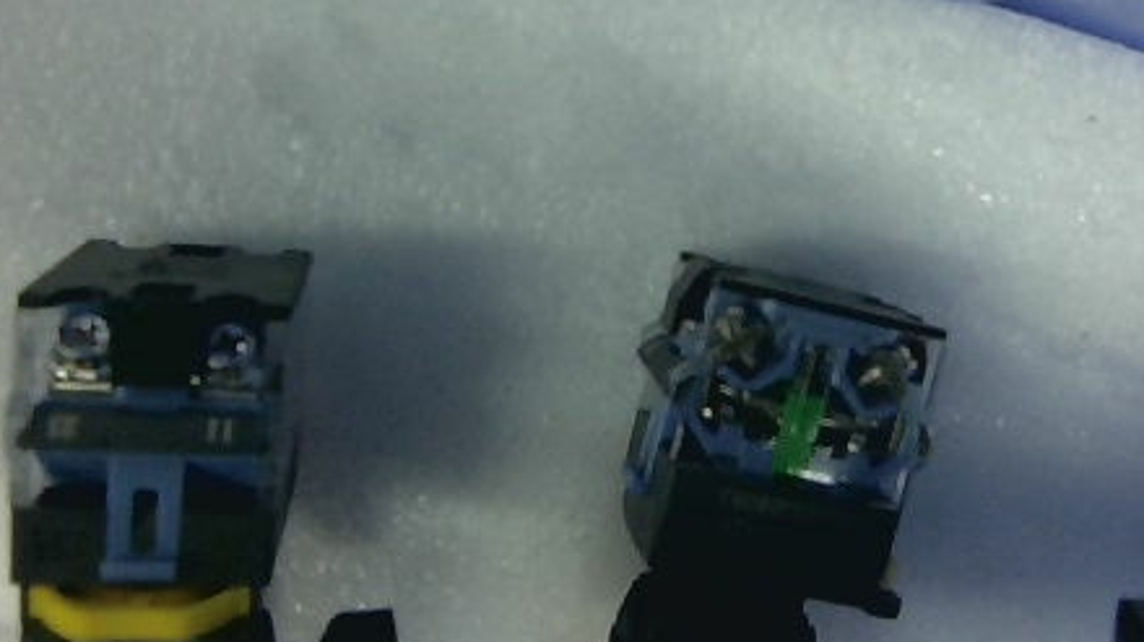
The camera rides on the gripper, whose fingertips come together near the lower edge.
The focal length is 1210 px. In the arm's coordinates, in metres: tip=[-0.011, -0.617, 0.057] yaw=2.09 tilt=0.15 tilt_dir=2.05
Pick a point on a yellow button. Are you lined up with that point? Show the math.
Yellow button: at (757, 487)
Going straight down, the gripper lands at: (746, 635)
Error right in the picture ≈ 0.001 m
Error up in the picture ≈ 0.020 m
Picture right, in the arm's axes = (cos(yaw), sin(yaw)) = (cos(2.09), sin(2.09)) = (-0.496, 0.868)
Picture up, in the arm's axes = (-sin(yaw), cos(yaw)) = (-0.868, -0.496)
Move = error right * picture right + error up * picture up = 0.001 * (-0.496, 0.868) + 0.020 * (-0.868, -0.496) = (-0.018, -0.009) m
Target = tip + move = (-0.011, -0.617) + (-0.018, -0.009) = (-0.029, -0.626) m
Length of the move = sqrt((-0.018)^2 + (-0.009)^2) = 0.02012 m
Lined up (within 0.02 m)? 0.02012 >= 0.02, so no
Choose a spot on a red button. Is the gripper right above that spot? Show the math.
Red button: at (154, 513)
Going straight down, the gripper lands at: (746, 635)
Error right in the picture ≈ -0.072 m
Error up in the picture ≈ 0.026 m
Picture right, in the arm's axes = (cos(yaw), sin(yaw)) = (cos(2.09), sin(2.09)) = (-0.496, 0.868)
Picture up, in the arm's axes = (-sin(yaw), cos(yaw)) = (-0.868, -0.496)
Move = error right * picture right + error up * picture up = -0.072 * (-0.496, 0.868) + 0.026 * (-0.868, -0.496) = (0.013, -0.075) m
Target = tip + move = (-0.011, -0.617) + (0.013, -0.075) = (0.002, -0.692) m
Length of the move = sqrt(0.013^2 + (-0.075)^2) = 0.076 m
Lined up (within 0.02 m)? 0.076 >= 0.02, so no
